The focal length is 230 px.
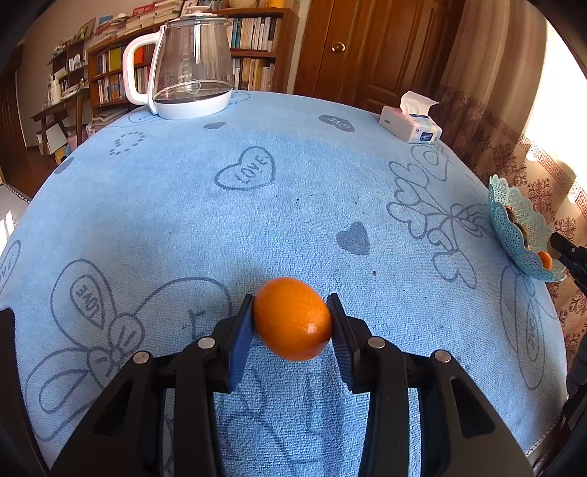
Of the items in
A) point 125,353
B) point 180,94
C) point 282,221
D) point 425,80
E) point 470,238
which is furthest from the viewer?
point 425,80

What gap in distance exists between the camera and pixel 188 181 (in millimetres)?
195

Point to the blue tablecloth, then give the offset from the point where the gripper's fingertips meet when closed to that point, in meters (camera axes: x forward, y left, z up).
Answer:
(257, 220), offset (0.047, 0.027, 0.052)

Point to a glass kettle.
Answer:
(187, 70)

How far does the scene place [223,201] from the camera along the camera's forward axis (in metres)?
0.185

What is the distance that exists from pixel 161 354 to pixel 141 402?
6.6 cm

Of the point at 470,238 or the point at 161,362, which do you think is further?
the point at 470,238

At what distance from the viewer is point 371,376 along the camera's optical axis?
0.210ft

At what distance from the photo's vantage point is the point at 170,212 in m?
0.168

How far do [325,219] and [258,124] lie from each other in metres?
0.205

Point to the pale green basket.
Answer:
(514,228)

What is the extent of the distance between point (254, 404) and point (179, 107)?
1.275 ft

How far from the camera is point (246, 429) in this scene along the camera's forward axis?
3.21 inches

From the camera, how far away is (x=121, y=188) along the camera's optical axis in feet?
0.572

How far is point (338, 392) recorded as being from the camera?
102mm

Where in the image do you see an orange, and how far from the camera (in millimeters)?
(292, 318), 95 millimeters

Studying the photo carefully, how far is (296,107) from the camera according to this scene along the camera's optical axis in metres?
0.385

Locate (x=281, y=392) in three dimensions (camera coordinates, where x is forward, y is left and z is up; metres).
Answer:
(0.099, 0.005, -0.078)

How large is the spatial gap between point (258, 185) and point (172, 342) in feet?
0.506

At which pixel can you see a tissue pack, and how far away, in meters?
(411, 123), 0.349 meters

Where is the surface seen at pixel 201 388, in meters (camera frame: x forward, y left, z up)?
(0.054, 0.027, -0.044)
